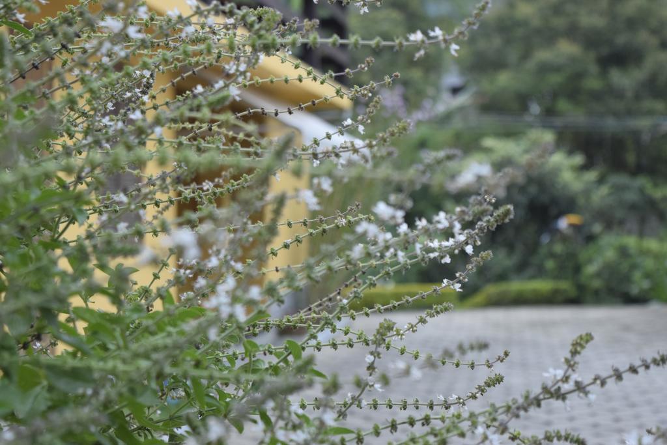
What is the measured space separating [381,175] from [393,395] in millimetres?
5691

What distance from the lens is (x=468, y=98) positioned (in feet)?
81.1

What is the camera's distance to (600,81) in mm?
22422

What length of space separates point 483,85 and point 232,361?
75.6ft

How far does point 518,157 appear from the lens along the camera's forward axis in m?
16.3

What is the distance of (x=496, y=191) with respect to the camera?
1353 millimetres

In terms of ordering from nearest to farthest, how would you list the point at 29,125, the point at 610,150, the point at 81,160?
the point at 29,125, the point at 81,160, the point at 610,150

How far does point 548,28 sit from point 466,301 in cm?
1141

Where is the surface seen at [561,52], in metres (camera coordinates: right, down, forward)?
(6.49, -4.83, 22.22)

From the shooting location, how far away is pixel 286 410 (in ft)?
4.94

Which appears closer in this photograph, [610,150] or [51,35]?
[51,35]

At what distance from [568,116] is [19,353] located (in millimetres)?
22675

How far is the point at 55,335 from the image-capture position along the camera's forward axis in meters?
1.50

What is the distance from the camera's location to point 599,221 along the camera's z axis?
16.9m

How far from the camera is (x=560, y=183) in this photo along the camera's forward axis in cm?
1645

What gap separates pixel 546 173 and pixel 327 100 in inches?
590

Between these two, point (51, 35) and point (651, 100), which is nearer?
point (51, 35)

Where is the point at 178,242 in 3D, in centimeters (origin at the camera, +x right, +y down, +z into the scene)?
(-23, 3, 118)

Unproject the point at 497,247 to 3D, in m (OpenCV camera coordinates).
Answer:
(3.51, 0.53, 16.67)

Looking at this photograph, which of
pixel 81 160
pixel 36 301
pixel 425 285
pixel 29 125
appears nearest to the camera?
pixel 36 301

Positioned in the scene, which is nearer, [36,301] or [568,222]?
[36,301]

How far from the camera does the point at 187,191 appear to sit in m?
2.03

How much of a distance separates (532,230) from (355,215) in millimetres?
14754
